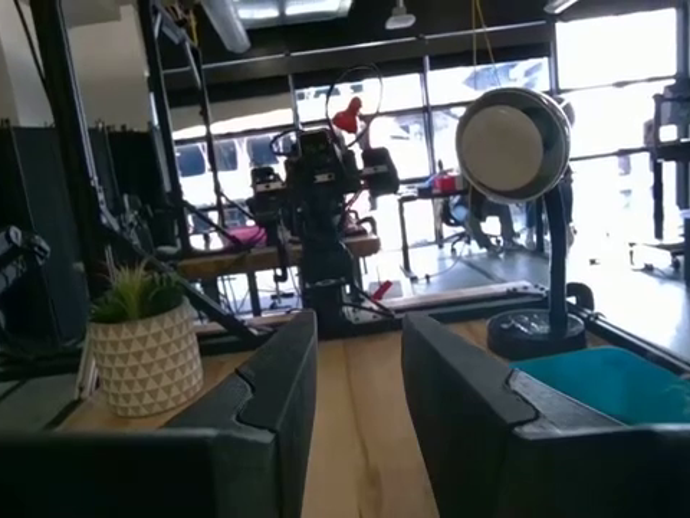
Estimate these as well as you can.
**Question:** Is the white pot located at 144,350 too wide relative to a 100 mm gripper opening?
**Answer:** Yes.

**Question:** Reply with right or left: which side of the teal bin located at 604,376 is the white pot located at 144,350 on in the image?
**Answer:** Left.

